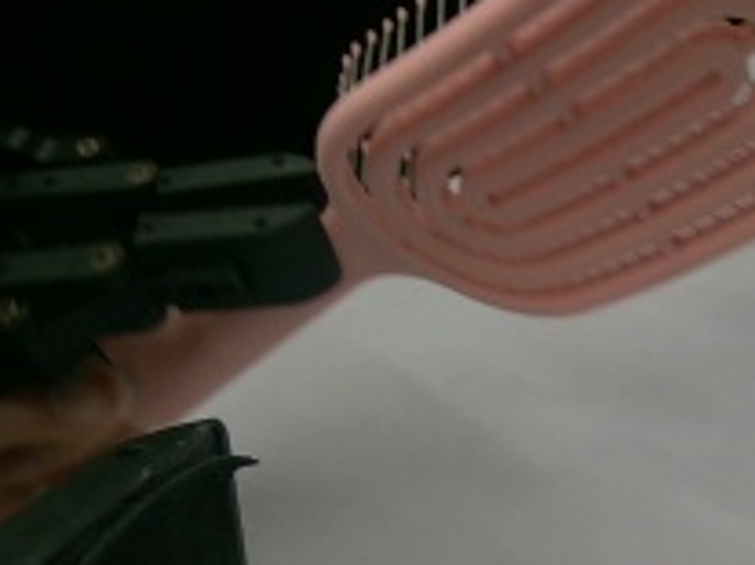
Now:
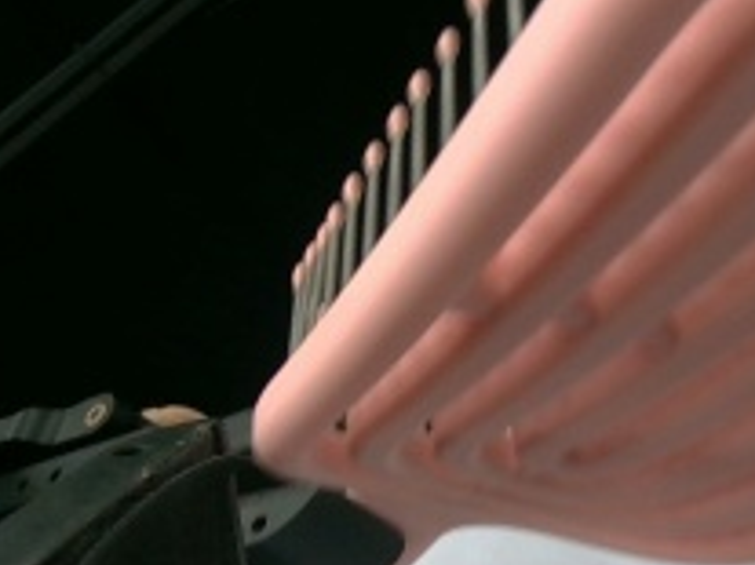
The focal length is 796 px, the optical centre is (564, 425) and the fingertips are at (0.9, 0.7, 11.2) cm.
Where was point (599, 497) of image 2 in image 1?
[487, 249]
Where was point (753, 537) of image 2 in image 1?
[578, 290]
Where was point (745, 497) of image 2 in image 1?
[577, 257]
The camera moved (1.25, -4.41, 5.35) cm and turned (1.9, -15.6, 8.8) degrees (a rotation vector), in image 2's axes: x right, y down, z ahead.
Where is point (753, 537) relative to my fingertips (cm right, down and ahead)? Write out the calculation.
Same point in image 1: (578, 290)
Lens distortion: small
Corrected for the turn = (578, 290) rotated by (-1.9, 15.6, -8.8) degrees = (780, 295)
Disparity in y = 295 − 537 = -242 px
Pixels from centre = 295 − 425 = -130 px
Depth = (focal length × move down − pixels from centre × move ahead) / disparity = (796 × (-4.41) − (-130) × 5.35) / (-242) = (-3510.36 − (-695.5)) / (-242) = -2814.86 / (-242) = 11.6 cm
Right of the camera = (x − centre x) × depth / focal length = (753 − 564) × 11.6 / 796 = 2.8 cm
Down from the camera = (y − centre y) × depth / focal length = (537 − 425) × 11.6 / 796 = 1.6 cm
From the fingertips = (right, down, depth) − fingertips = (2.8, 1.6, 11.6) − (0.9, 0.7, 11.2) = (1.9, 0.9, 0.4) cm
Would closing now pinch that exact spot? maybe
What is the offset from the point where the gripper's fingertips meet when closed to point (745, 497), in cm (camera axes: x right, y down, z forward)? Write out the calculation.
Same point in image 1: (577, 257)
Lens distortion: small
Corrected for the turn = (577, 257) rotated by (-1.9, 15.6, -8.8) degrees = (773, 262)
Disparity in y = 262 − 497 = -235 px
Pixels from centre = 262 − 425 = -163 px
Depth = (focal length × move down − pixels from centre × move ahead) / disparity = (796 × (-4.41) − (-163) × 5.35) / (-235) = (-3510.36 − (-872.05)) / (-235) = -2638.31 / (-235) = 11.2 cm
Right of the camera = (x − centre x) × depth / focal length = (745 − 564) × 11.2 / 796 = 2.5 cm
Down from the camera = (y − centre y) × depth / focal length = (497 − 425) × 11.2 / 796 = 1.0 cm
From the fingertips = (right, down, depth) − fingertips = (2.5, 1.0, 11.2) − (0.9, 0.7, 11.2) = (1.6, 0.3, 0.0) cm
Would closing now pinch that exact spot? yes
